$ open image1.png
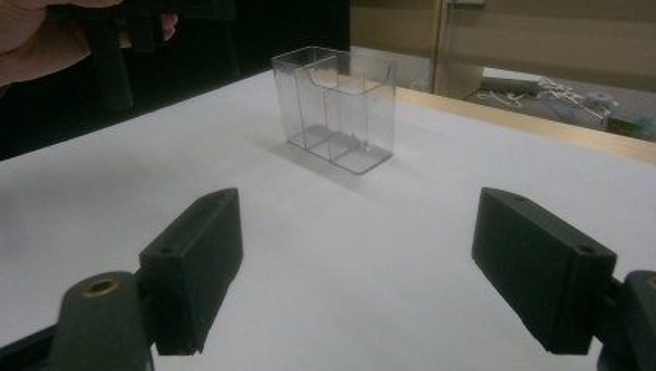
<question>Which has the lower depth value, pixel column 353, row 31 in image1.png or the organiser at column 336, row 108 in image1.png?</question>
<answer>organiser at column 336, row 108 in image1.png</answer>
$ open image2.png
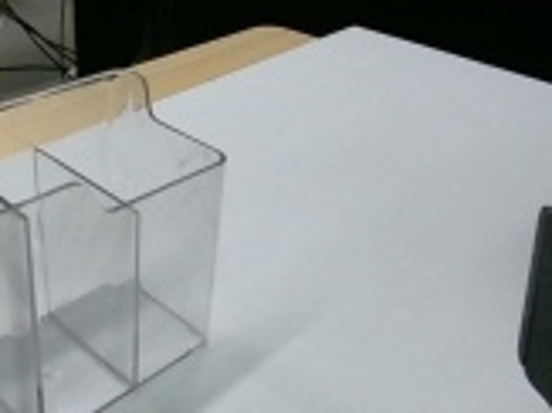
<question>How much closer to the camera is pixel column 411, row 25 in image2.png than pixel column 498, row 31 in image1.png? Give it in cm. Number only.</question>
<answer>30.3</answer>
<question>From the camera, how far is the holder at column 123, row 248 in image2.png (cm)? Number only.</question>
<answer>23.2</answer>
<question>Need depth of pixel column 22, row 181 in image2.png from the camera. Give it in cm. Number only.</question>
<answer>26.1</answer>
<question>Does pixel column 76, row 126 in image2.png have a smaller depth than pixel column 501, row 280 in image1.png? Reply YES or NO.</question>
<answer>NO</answer>
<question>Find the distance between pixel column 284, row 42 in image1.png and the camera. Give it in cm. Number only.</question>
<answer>116.1</answer>
